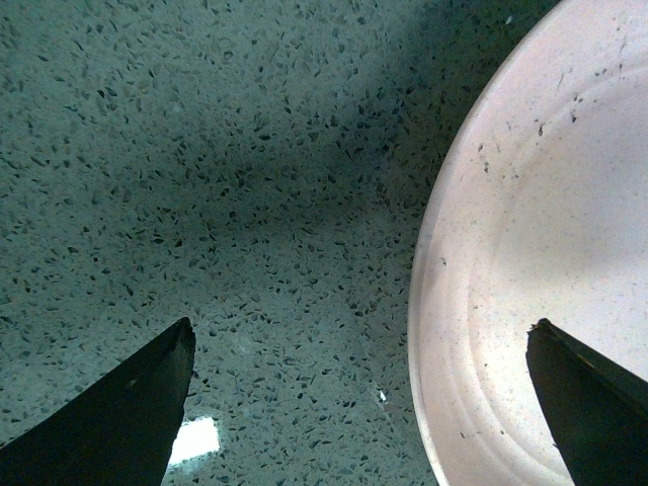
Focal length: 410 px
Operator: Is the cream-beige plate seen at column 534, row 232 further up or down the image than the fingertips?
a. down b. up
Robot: b
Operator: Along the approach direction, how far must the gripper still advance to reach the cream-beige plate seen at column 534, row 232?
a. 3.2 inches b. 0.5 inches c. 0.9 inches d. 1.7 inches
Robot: d
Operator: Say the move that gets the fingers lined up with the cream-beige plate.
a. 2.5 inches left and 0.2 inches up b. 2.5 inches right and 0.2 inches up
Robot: b
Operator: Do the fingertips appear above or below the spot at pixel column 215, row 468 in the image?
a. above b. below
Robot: a
